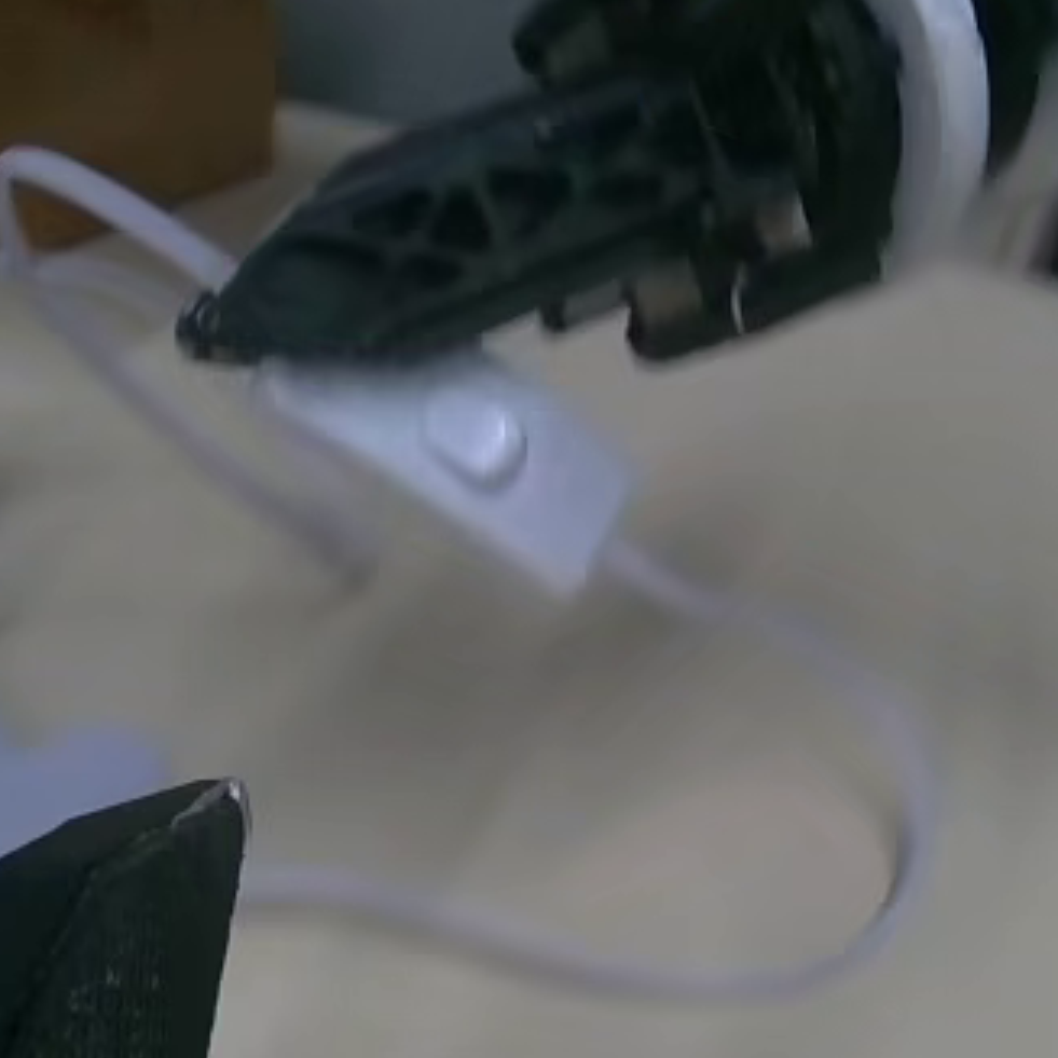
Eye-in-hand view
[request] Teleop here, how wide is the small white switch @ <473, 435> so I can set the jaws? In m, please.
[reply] 0.017
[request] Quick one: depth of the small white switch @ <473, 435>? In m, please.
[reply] 0.190
